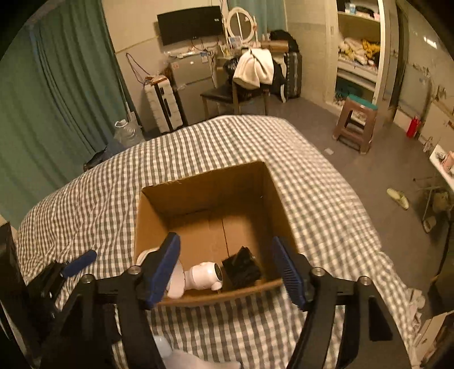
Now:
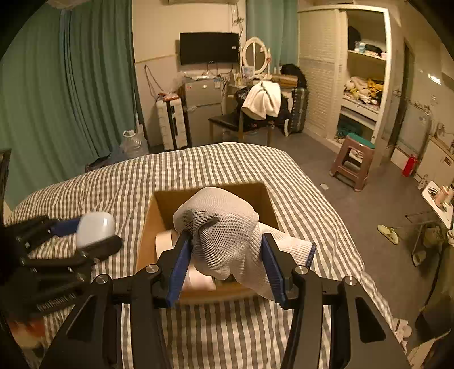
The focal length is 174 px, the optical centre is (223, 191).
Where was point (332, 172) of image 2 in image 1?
[336, 135]
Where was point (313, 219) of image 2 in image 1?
[323, 195]
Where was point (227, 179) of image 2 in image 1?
[224, 158]
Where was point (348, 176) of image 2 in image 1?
[352, 139]
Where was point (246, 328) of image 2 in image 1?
[260, 324]
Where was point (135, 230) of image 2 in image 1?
[133, 231]
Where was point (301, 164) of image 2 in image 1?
[302, 130]
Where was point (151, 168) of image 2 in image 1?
[142, 158]
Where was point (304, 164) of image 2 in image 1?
[305, 129]
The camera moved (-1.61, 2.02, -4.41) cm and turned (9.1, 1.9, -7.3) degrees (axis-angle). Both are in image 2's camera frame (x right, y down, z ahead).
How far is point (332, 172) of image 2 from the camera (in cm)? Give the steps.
In image 1: (336, 135)
Lens distortion: too large to triangulate
Depth ~ 151.4 cm
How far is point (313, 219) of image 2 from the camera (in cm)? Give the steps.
In image 1: (323, 195)
Lens distortion: too large to triangulate
Depth ~ 38.5 cm
